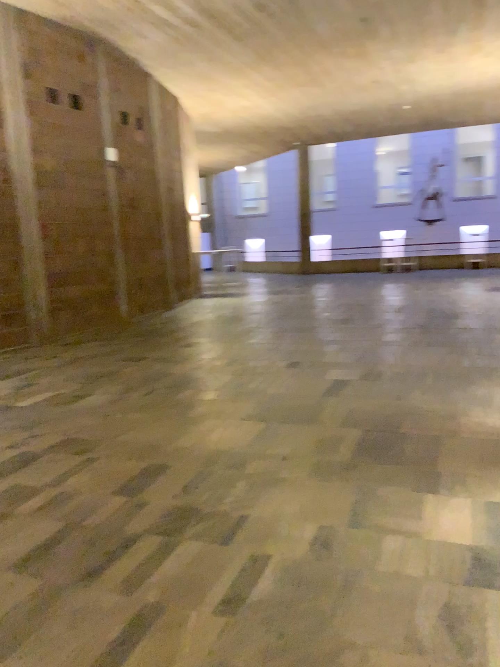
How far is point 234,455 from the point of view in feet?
11.8

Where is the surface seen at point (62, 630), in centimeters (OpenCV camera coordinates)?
(-69, 112, 205)

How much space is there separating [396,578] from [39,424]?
123 inches

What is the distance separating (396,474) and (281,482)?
0.66 metres

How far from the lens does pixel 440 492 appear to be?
2945 mm

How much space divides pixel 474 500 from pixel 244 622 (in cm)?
143

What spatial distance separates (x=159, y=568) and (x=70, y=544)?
520 millimetres

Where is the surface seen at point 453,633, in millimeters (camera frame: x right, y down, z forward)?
(712, 1070, 1933)

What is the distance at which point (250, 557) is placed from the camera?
8.02 feet

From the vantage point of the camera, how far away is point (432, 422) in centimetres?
400

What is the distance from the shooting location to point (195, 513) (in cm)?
287

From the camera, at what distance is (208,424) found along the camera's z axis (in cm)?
420

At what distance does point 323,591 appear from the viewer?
2193 millimetres

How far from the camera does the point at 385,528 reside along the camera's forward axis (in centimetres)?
262

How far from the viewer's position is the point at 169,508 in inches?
116

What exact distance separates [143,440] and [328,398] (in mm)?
1613

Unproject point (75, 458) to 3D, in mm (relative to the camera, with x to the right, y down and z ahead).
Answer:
(-1151, 879, 3682)
